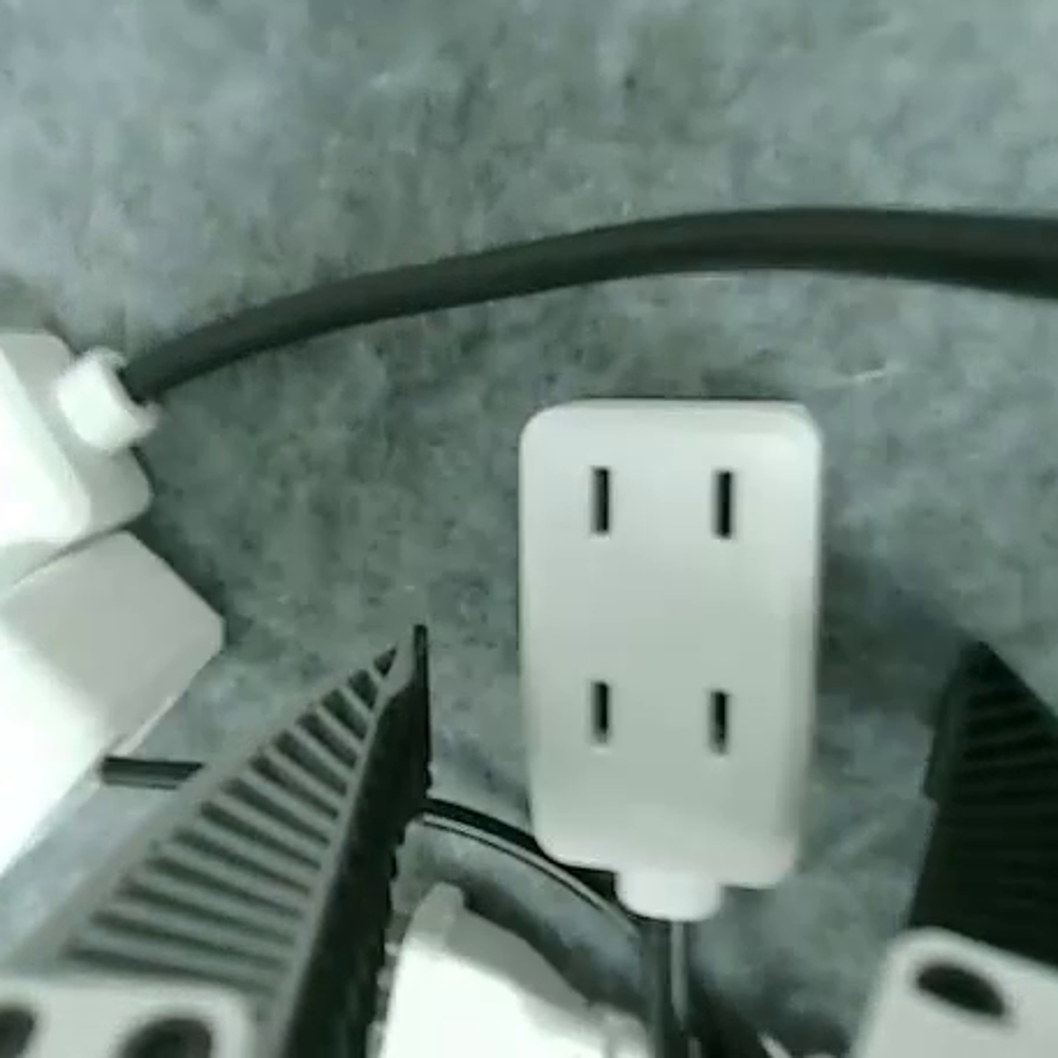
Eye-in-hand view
- How wide does the hand have to open to take the double socket block?
- 3.1 centimetres
- From end to end, how long is the double socket block?
- 5.7 centimetres
- If I'm looking through this camera, how far away is the double socket block?
- 10.6 centimetres
